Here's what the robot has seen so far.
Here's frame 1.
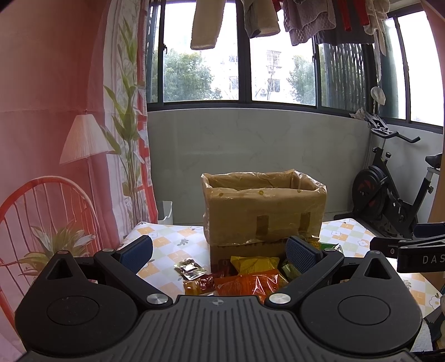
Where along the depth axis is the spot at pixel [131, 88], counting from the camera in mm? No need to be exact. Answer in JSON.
{"estimate_mm": 725}

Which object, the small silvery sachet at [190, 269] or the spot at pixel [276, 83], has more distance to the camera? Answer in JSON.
{"estimate": "spot at pixel [276, 83]"}

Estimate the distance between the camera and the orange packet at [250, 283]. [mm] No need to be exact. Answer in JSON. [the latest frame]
{"estimate_mm": 356}

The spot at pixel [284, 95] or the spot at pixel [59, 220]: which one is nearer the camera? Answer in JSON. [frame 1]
{"estimate": "spot at pixel [59, 220]"}

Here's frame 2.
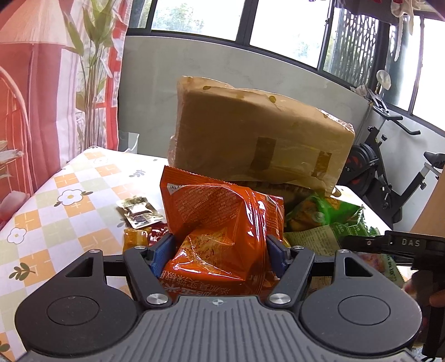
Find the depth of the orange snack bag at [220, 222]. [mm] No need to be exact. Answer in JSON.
{"estimate_mm": 133}

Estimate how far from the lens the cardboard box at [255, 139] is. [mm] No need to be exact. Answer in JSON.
{"estimate_mm": 275}

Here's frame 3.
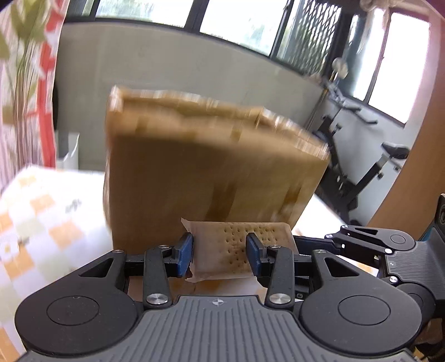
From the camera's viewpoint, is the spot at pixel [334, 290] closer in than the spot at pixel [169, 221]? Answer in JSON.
{"estimate": true}

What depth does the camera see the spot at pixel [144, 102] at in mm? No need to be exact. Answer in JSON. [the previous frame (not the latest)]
{"estimate_mm": 1320}

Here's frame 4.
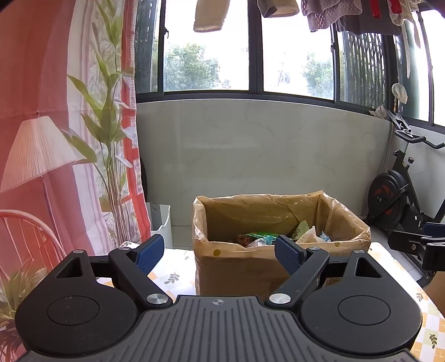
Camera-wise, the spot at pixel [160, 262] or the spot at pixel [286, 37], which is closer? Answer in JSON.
{"estimate": "spot at pixel [160, 262]"}

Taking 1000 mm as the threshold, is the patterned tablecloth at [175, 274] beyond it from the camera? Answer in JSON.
{"estimate": false}

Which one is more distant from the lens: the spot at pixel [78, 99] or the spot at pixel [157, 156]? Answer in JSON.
{"estimate": "spot at pixel [157, 156]"}

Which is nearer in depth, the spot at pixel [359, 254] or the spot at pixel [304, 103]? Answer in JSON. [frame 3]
{"estimate": "spot at pixel [359, 254]"}

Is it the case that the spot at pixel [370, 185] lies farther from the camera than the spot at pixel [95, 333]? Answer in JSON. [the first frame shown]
{"estimate": true}

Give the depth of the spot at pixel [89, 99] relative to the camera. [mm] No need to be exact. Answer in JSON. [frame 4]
{"estimate_mm": 452}

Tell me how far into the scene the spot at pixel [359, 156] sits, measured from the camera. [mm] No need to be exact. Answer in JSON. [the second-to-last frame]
{"estimate_mm": 1450}

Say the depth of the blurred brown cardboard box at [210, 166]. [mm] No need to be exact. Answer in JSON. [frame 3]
{"estimate_mm": 206}

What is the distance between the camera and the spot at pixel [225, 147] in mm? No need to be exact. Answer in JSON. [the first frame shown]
{"estimate_mm": 1654}

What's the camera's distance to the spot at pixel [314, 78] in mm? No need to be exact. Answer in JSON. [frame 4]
{"estimate_mm": 1447}

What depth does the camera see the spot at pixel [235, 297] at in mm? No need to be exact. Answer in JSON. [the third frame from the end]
{"estimate_mm": 60}

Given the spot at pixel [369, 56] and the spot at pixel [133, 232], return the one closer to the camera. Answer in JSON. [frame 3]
{"estimate": "spot at pixel [133, 232]"}

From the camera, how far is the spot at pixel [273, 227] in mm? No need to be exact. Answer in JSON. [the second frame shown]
{"estimate_mm": 149}

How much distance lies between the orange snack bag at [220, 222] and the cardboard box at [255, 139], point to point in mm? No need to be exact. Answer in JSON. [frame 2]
{"estimate_mm": 175}

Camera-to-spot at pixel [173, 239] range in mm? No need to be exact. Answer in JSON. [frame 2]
{"estimate_mm": 129}

